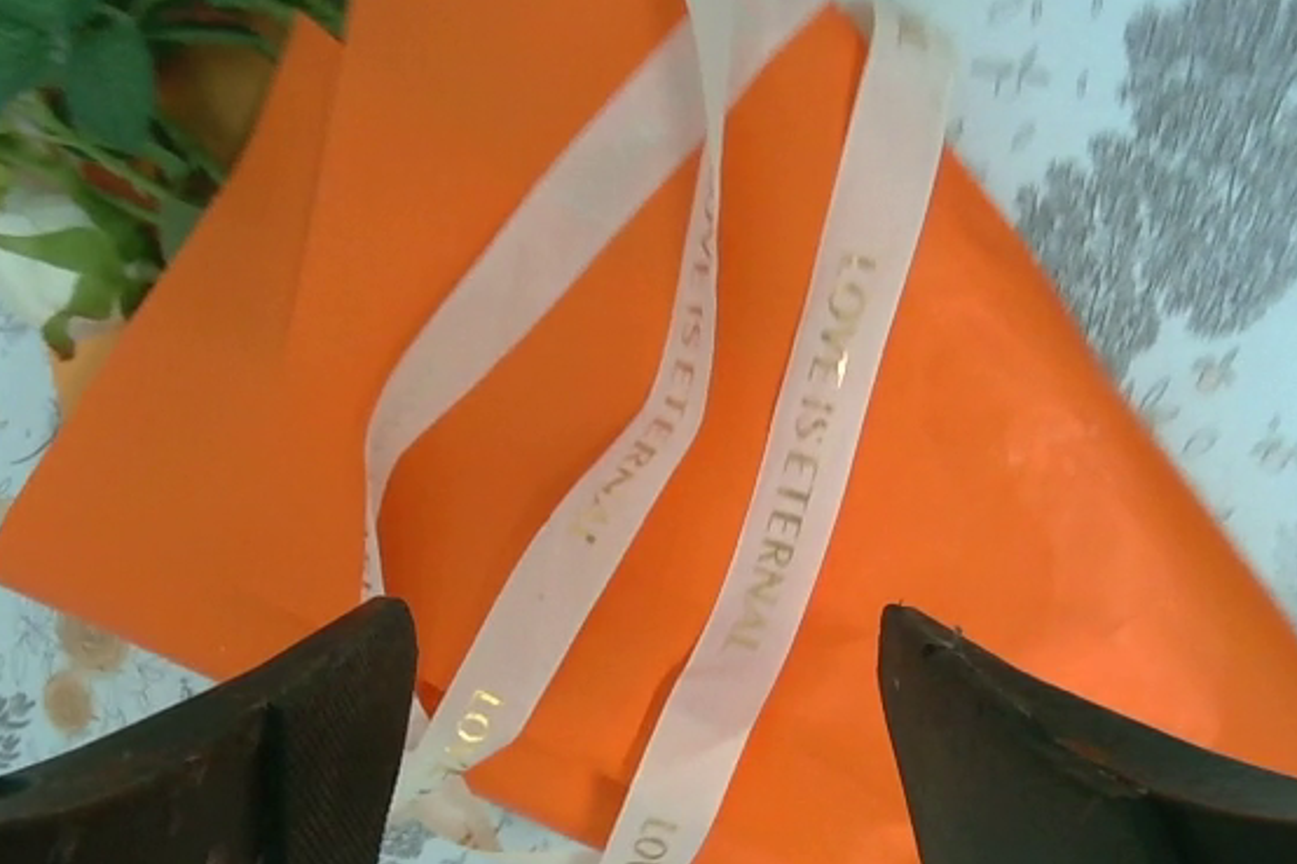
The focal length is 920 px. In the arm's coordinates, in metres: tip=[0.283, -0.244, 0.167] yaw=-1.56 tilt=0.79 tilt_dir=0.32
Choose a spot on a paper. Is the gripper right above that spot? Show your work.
Paper: at (1066, 551)
Where the gripper would land: (764, 523)
Error right in the image ≈ 0.078 m
Error up in the image ≈ -0.006 m
Image right, in the arm's axes = (cos(yaw), sin(yaw)) = (cos(-1.56), sin(-1.56)) = (0.011, -1.000)
Image up, in the arm's axes = (-sin(yaw), cos(yaw)) = (1.000, 0.011)
Move = error right * image right + error up * image up = 0.078 * (0.011, -1.000) + (-0.006) * (1.000, 0.011) = (-0.005, -0.078) m
Target = tip + move = (0.283, -0.244) + (-0.005, -0.078) = (0.278, -0.322) m
Distance to move = sqrt((-0.005)^2 + (-0.078)^2) = 0.078 m
Lined up (within 0.02 m)? 0.078 >= 0.02, so no
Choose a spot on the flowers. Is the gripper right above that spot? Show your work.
Flowers: at (71, 83)
Where the gripper would land: (764, 523)
Error right in the image ≈ -0.195 m
Error up in the image ≈ 0.124 m
Image right, in the arm's axes = (cos(yaw), sin(yaw)) = (cos(-1.56), sin(-1.56)) = (0.011, -1.000)
Image up, in the arm's axes = (-sin(yaw), cos(yaw)) = (1.000, 0.011)
Move = error right * image right + error up * image up = -0.195 * (0.011, -1.000) + 0.124 * (1.000, 0.011) = (0.122, 0.196) m
Target = tip + move = (0.283, -0.244) + (0.122, 0.196) = (0.405, -0.048) m
Distance to move = sqrt(0.122^2 + 0.196^2) = 0.231 m
Lined up (within 0.02 m)? 0.231 >= 0.02, so no
